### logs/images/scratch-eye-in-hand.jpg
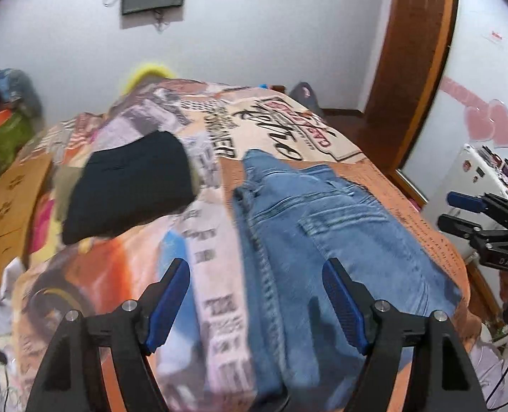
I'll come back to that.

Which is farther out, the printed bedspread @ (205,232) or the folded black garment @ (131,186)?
the folded black garment
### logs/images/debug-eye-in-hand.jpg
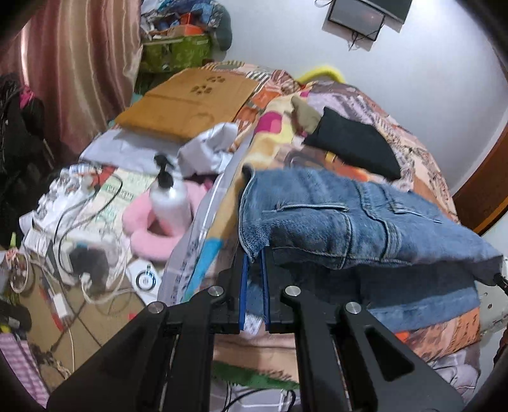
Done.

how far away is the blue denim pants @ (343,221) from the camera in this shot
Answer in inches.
approximately 4.7 inches
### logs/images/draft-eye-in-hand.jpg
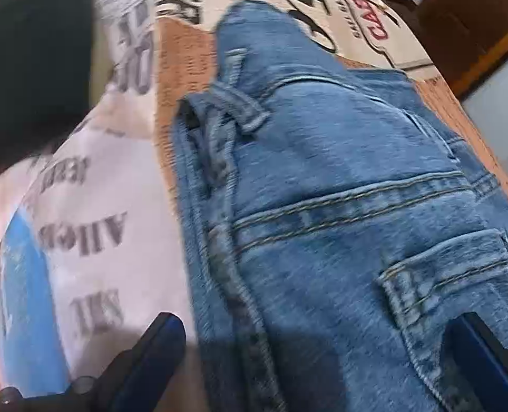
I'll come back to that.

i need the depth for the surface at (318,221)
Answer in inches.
approximately 4.5 inches
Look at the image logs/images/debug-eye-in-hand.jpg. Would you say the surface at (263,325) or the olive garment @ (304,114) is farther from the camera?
the olive garment @ (304,114)
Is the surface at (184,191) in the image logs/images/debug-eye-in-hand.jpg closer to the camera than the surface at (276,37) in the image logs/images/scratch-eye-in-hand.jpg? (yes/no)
yes
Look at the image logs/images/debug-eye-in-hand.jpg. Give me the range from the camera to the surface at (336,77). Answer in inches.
approximately 48.2 inches
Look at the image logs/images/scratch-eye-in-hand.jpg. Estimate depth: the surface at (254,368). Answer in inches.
approximately 5.2 inches
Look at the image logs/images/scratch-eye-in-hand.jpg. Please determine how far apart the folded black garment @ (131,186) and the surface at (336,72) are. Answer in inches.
approximately 82.2 inches
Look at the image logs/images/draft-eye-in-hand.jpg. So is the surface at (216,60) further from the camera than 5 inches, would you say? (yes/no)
yes
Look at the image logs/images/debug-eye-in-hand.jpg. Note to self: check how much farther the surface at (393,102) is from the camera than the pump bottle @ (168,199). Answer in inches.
approximately 36.4 inches
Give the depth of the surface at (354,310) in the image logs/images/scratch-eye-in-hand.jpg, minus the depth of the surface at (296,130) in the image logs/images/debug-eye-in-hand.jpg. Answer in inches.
-14.7 inches
